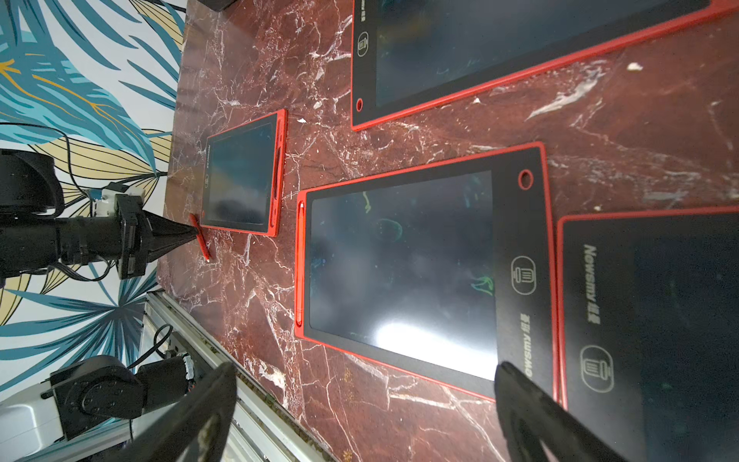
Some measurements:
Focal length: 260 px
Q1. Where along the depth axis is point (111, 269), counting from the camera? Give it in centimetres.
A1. about 57.1 cm

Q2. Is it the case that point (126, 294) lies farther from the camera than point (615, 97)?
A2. yes

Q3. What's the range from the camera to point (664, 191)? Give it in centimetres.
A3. about 12.2 cm

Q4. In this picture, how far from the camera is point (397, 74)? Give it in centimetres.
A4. about 21.4 cm

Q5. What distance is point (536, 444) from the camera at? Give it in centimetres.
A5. about 7.9 cm

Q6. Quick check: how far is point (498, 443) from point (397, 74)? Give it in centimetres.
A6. about 25.2 cm

